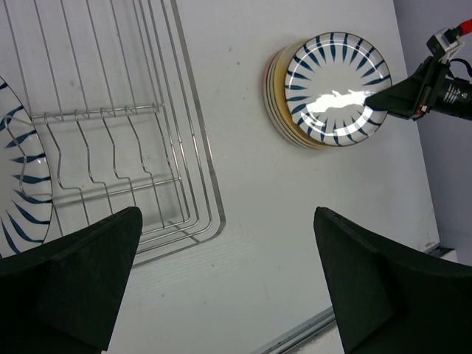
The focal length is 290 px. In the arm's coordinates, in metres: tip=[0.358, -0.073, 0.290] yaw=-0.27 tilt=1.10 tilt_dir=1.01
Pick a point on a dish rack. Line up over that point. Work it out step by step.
Dish rack: at (97, 70)
Spot straight below the gripper: (132, 217)
Error right in the picture ~ -0.056 m
Error up in the picture ~ 0.199 m
Picture right, in the arm's axes = (cos(yaw), sin(yaw)) = (cos(-0.27), sin(-0.27)) = (0.964, -0.267)
Picture up, in the arm's axes = (-sin(yaw), cos(yaw)) = (0.267, 0.964)
Move = error right * picture right + error up * picture up = -0.056 * (0.964, -0.267) + 0.199 * (0.267, 0.964) = (-0.001, 0.207) m
New position = tip + move = (0.358, -0.073) + (-0.001, 0.207) = (0.357, 0.134) m
Length of the move = sqrt((-0.001)**2 + 0.207**2) = 0.207 m
Already lined up (within 0.02 m)? 0.207 >= 0.02, so no
